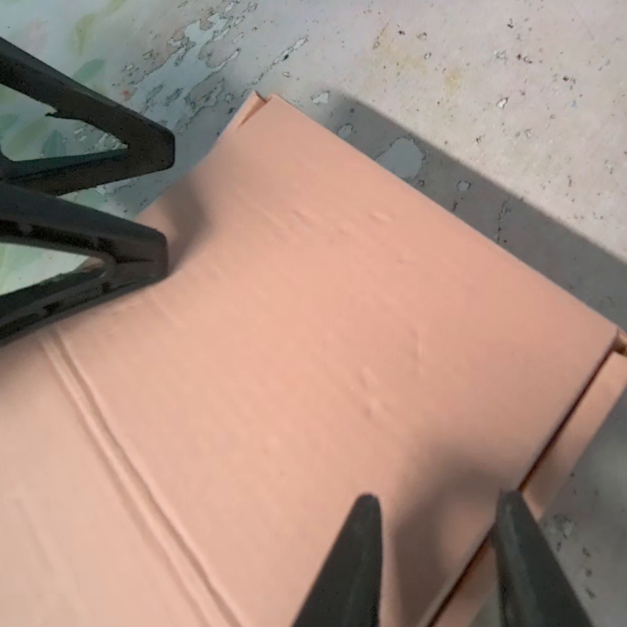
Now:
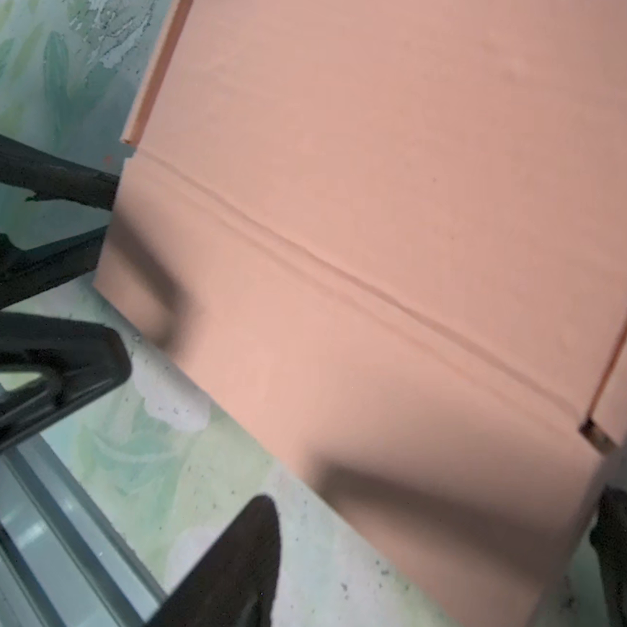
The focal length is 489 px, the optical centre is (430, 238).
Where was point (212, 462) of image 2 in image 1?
hidden
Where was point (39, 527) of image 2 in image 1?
out of view
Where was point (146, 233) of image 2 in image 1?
moved
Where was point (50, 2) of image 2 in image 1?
hidden
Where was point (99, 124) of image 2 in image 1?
hidden
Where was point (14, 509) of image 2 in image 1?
out of view
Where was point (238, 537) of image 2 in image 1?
on the gripper
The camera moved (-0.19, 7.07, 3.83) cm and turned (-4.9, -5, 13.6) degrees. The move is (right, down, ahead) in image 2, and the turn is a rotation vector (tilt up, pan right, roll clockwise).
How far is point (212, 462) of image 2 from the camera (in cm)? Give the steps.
In image 1: hidden, so can't triangulate
Estimated depth: about 16.8 cm
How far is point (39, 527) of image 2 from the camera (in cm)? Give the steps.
In image 1: out of view, so can't triangulate
Estimated depth: about 20.9 cm
